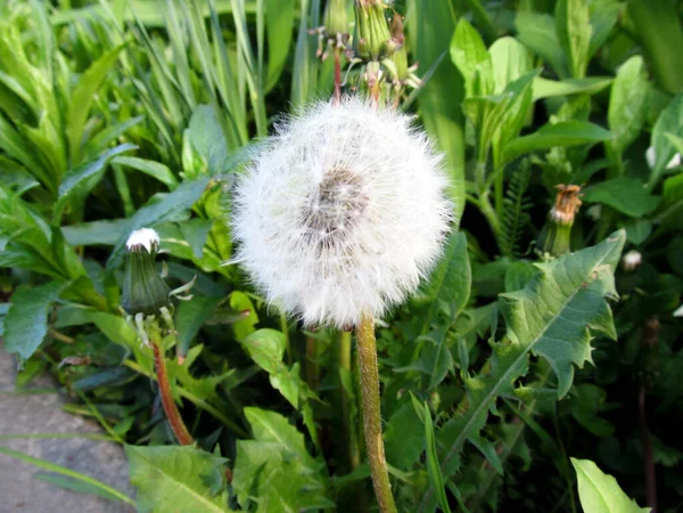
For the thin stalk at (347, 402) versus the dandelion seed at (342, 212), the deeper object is the thin stalk.
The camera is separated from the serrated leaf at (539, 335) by 9.9 in.
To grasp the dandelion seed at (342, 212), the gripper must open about 1.8 in.
